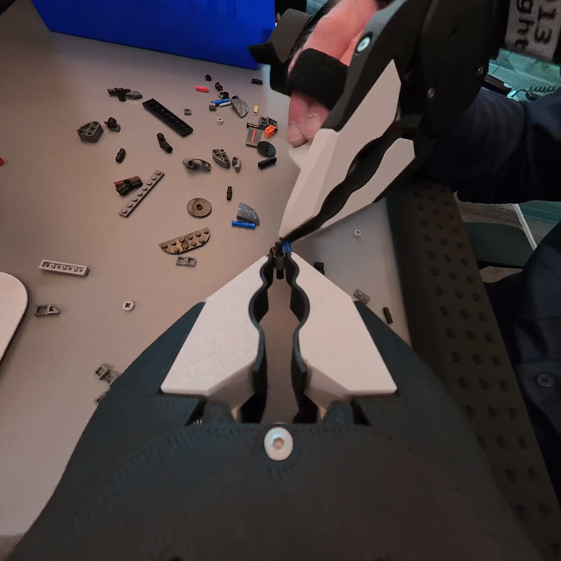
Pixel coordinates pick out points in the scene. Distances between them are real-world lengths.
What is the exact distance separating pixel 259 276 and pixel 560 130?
15.77 inches

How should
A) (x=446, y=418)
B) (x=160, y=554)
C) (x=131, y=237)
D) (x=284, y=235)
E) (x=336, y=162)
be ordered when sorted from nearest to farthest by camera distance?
(x=160, y=554) < (x=446, y=418) < (x=336, y=162) < (x=284, y=235) < (x=131, y=237)

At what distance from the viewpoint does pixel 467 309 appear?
0.239 m

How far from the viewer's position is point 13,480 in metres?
0.141

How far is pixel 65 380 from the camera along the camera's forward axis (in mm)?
165

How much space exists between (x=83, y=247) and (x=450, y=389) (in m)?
0.338

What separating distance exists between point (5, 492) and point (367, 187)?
0.286 m

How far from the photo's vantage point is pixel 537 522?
0.174m

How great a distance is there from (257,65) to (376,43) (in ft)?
1.104

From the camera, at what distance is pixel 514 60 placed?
101.35 inches

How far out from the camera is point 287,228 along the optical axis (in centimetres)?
14.8

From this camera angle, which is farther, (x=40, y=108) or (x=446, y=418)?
(x=40, y=108)

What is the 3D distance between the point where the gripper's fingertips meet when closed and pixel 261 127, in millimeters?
244

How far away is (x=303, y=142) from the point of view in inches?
6.14

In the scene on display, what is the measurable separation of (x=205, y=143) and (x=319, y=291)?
0.880 feet

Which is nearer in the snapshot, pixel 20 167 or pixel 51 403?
pixel 51 403

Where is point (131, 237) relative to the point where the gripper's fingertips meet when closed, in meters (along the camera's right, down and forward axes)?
(-0.137, -0.024, 0.064)

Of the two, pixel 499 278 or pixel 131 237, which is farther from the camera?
pixel 499 278

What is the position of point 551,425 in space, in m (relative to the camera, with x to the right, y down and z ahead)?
(0.267, 0.143, 0.232)

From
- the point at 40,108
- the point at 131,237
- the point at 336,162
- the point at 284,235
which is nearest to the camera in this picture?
the point at 336,162

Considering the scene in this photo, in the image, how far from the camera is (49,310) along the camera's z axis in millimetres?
176

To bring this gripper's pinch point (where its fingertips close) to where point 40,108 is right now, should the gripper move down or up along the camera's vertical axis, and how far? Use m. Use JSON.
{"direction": "up", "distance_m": 0.167}

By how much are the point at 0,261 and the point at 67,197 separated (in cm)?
7.4

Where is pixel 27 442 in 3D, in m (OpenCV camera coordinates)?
(-0.159, 0.102, 0.149)

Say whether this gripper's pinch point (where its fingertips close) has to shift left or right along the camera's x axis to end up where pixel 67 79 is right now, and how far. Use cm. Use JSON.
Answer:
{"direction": "left", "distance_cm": 24.7}

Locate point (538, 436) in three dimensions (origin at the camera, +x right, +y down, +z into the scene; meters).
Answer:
(0.267, 0.162, 0.244)

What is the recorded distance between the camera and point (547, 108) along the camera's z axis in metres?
0.278
